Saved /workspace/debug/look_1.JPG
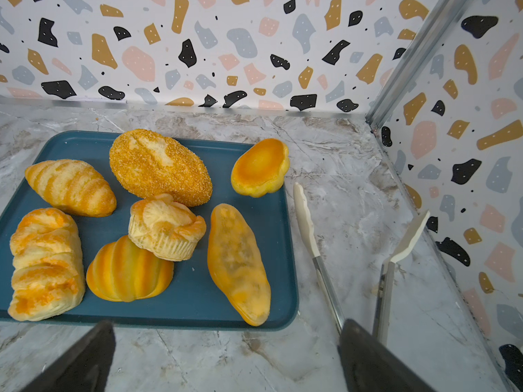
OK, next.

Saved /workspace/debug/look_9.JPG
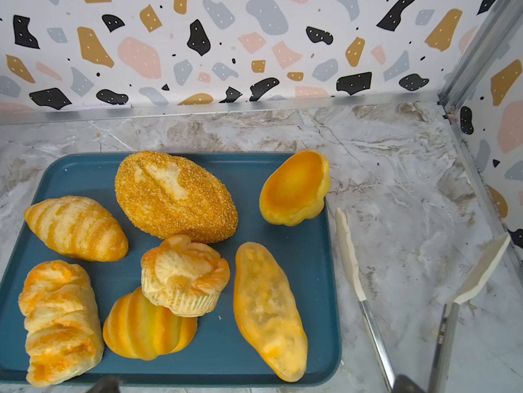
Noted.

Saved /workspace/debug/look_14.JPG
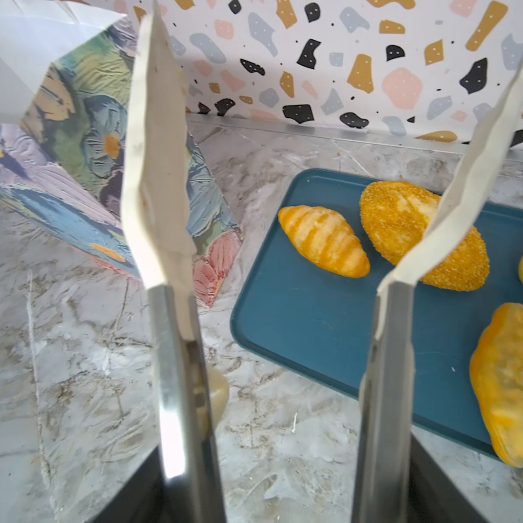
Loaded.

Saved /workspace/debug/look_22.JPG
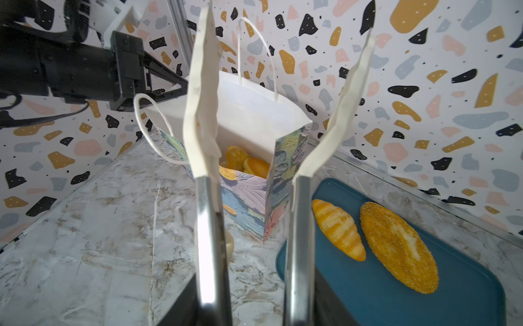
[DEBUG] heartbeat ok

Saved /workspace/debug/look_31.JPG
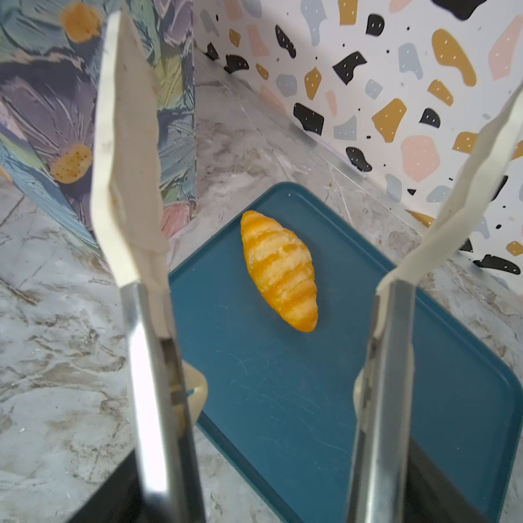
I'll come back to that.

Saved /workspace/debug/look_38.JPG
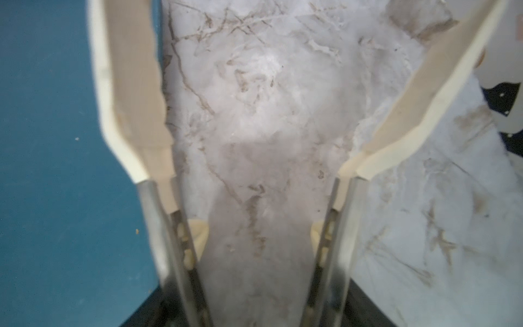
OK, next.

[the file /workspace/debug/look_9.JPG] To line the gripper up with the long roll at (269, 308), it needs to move 1.7 centimetres to the right.
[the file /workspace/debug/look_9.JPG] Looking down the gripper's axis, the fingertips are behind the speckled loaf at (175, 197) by 22.9 centimetres.
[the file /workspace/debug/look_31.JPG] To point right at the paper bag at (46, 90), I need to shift 11.4 centimetres to the left and 9.2 centimetres up.
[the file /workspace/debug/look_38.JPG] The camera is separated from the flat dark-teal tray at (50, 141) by 10.3 centimetres.
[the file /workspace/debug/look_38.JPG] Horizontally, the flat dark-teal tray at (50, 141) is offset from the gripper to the left.
